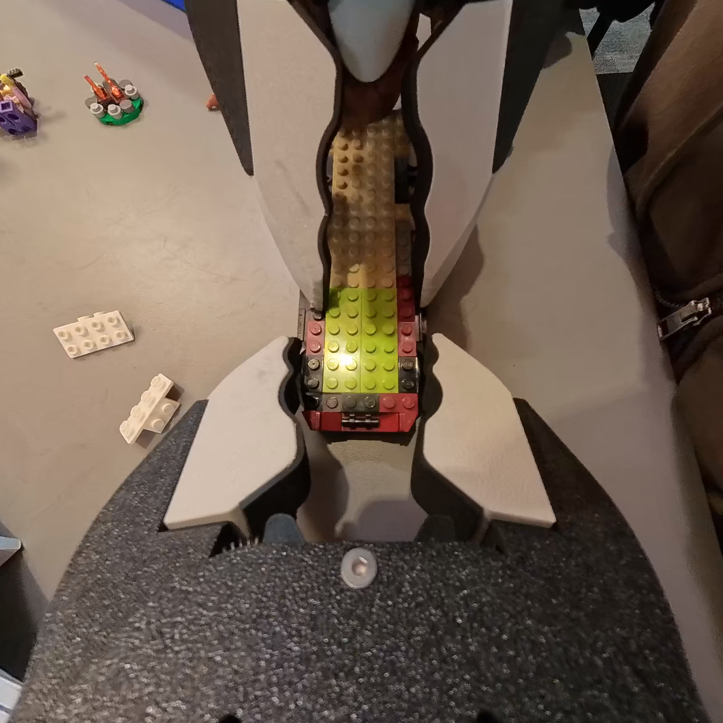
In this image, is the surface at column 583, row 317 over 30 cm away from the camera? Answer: no
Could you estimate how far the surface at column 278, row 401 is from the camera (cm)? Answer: It's roughly 9.0 cm from the lens.
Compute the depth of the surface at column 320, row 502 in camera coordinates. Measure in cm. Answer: About 13.9 cm from the camera.
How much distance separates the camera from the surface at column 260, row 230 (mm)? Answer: The camera is 176 mm from the surface at column 260, row 230.
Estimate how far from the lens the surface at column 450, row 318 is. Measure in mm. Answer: The surface at column 450, row 318 sits about 161 mm away.
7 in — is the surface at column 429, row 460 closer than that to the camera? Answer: yes
